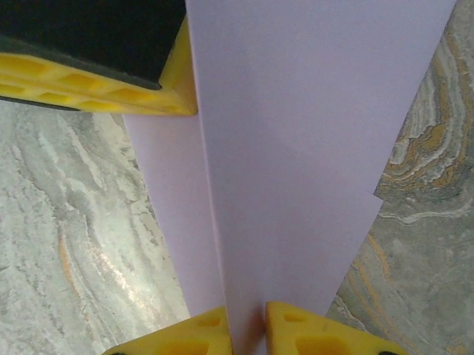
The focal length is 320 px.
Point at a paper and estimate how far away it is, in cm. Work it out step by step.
Pixel: (308, 86)
Opposite edges: (126, 116), (378, 208)
Apparent size = √((378 − 126)² + (208 − 116)²) = 268 px
True size ≈ 9.1 cm
Distance from the camera = focal length × true size ÷ apparent size = 320 × 9.1 ÷ 268 = 10.9 cm
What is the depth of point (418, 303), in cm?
9.8
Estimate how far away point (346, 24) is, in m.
0.103
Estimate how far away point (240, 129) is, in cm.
10.5
